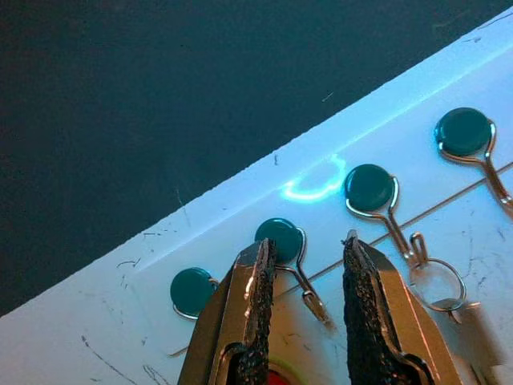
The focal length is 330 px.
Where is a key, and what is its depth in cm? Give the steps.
Position in the image: (466, 326)
Opposite edges: (455, 353), (495, 333)
Size in pixels = sqrt((495 - 455)^2 + (353 - 333)^2) = 45 px
Actual size: about 1.6 cm
Depth = focal length * actual size / size in pixels = 330 * 1.6 / 45 = 11.7 cm
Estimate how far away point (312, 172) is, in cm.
14.4
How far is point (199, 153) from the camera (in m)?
0.157
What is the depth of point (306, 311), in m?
0.136
